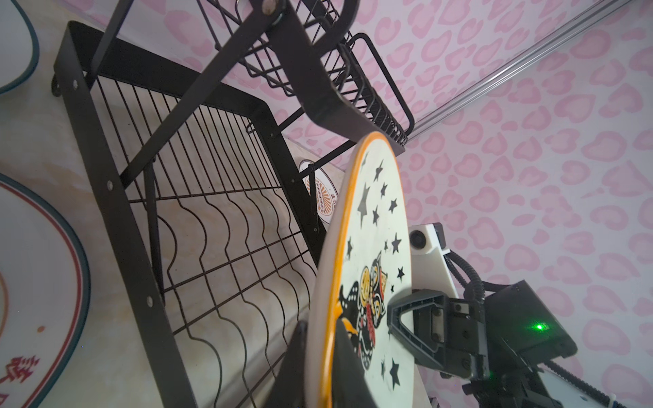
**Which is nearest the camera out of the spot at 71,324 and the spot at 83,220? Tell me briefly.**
The spot at 71,324 is in front.

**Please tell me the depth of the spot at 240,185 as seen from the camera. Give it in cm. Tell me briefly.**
Maybe 37.4 cm.

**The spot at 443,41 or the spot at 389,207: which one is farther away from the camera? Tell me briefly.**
Probably the spot at 443,41.

